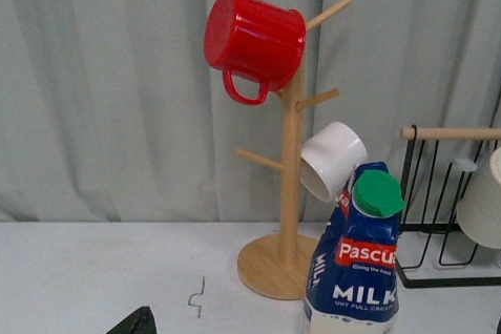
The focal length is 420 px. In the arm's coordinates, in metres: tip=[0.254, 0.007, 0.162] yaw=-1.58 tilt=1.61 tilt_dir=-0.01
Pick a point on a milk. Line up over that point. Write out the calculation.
Milk: pixel (354, 280)
Going straight down, the gripper lands: below the image
Offset right in the image ≈ 0.046 m
Offset up in the image ≈ 0.153 m
Image right, in the arm's axes = (cos(yaw), sin(yaw)) = (cos(-1.58), sin(-1.58)) = (-0.009, -1.000)
Image up, in the arm's axes = (-sin(yaw), cos(yaw)) = (1.000, -0.009)
Move = offset right × image right + offset up × image up = 0.046 × (-0.009, -1.000) + 0.153 × (1.000, -0.009) = (0.153, -0.047) m
New position = tip + move = (0.254, 0.007) + (0.153, -0.047) = (0.407, -0.040) m
Distance to move = √(0.153² + (-0.047)²) = 0.160 m
Lined up to begin with (within 0.02 m)? 0.160 ≥ 0.02, so no
